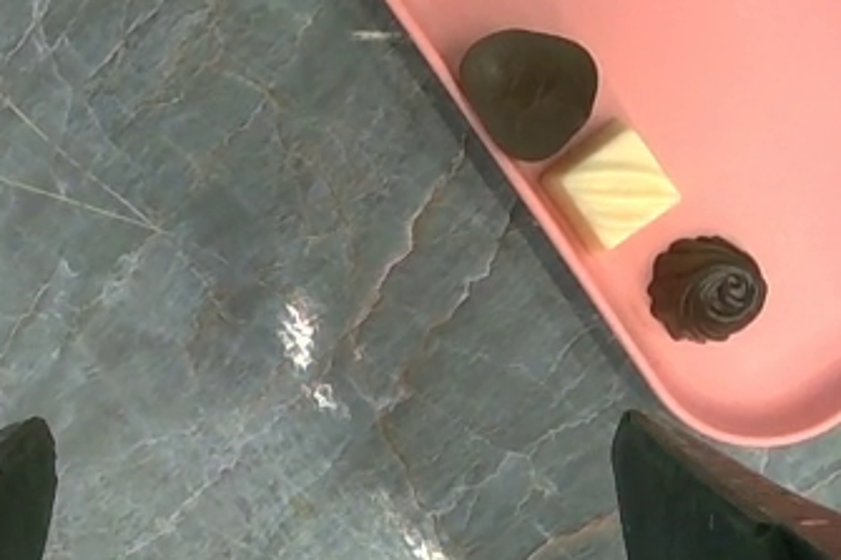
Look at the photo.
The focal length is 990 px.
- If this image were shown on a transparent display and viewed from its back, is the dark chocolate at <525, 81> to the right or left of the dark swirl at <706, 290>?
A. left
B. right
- B
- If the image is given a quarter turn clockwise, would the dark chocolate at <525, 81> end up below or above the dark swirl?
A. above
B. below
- A
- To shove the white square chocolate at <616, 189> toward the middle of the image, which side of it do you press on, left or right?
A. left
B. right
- B
